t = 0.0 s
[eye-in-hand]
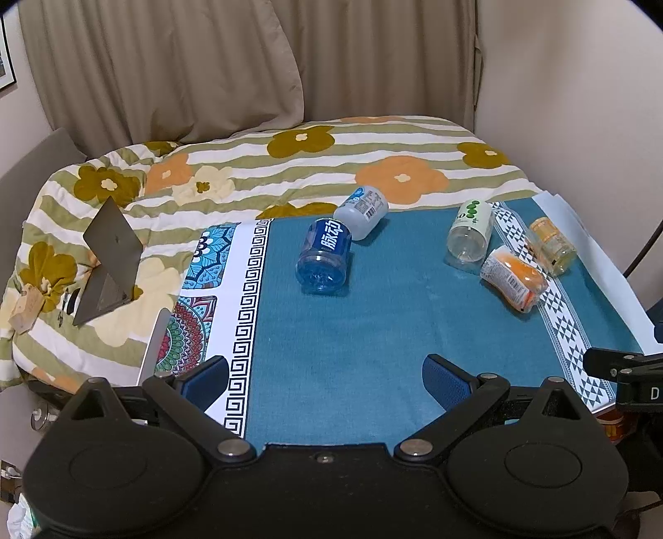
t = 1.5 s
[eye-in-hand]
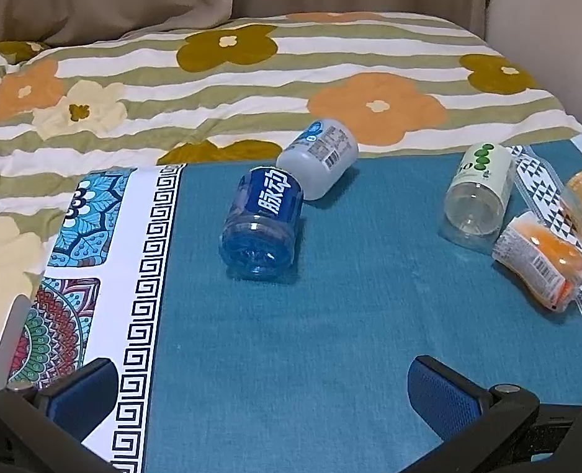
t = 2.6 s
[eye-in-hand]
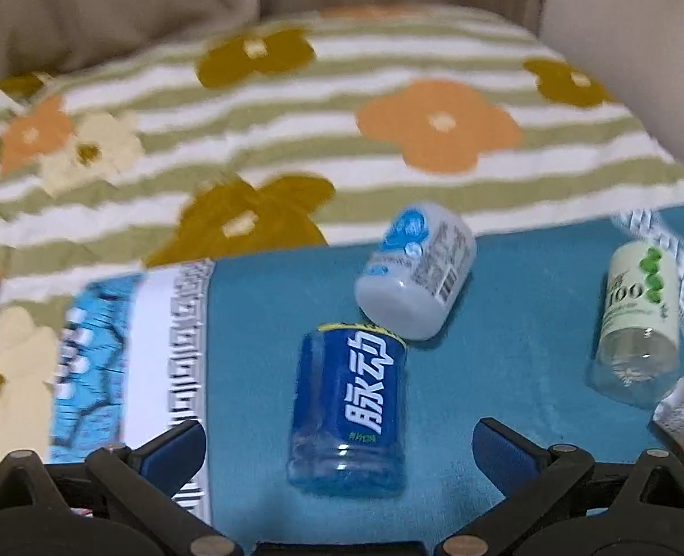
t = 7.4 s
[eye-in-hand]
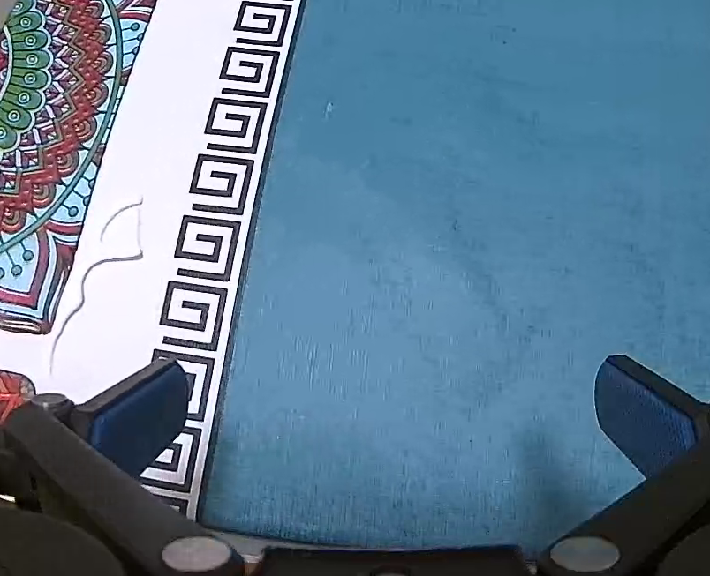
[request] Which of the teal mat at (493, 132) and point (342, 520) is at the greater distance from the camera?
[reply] I think the teal mat at (493, 132).
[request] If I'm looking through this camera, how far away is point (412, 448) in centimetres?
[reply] Close to 21.7 cm.
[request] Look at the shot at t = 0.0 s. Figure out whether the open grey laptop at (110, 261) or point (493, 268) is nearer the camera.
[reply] The closer one is point (493, 268).
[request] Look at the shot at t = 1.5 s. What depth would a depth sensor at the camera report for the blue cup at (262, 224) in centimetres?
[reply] Its depth is about 37.9 cm.
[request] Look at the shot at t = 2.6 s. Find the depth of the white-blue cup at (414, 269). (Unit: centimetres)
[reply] Approximately 25.0 cm.
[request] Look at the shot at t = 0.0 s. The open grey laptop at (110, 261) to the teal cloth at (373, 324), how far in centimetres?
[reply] I get 64.3 cm.
